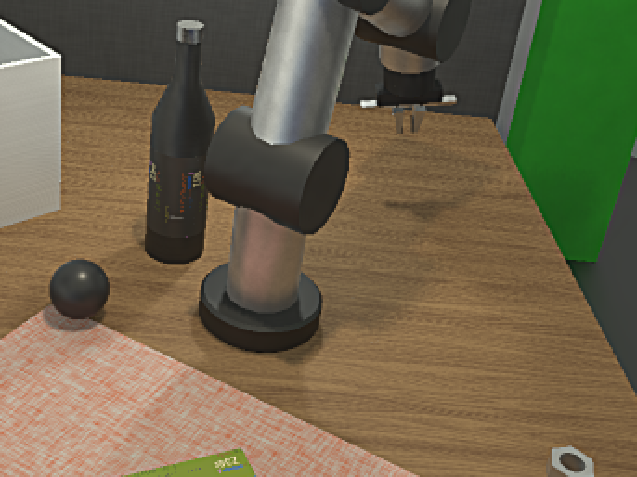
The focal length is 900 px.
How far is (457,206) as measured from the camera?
1354 mm

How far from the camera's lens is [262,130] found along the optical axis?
913mm

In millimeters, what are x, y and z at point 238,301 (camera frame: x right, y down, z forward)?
(-89, 70, 1010)

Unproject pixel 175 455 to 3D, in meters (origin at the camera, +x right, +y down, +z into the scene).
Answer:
(-0.134, 0.202, 0.858)

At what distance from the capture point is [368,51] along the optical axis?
1.582 metres

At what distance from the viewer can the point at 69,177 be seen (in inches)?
50.05

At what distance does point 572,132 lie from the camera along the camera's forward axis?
282.9cm

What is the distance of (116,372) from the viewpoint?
0.941 m

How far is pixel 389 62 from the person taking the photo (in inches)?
46.34

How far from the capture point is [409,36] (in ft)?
3.667

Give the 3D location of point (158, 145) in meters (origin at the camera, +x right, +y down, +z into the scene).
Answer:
(-0.187, -0.109, 1.046)

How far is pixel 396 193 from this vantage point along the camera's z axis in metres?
1.363
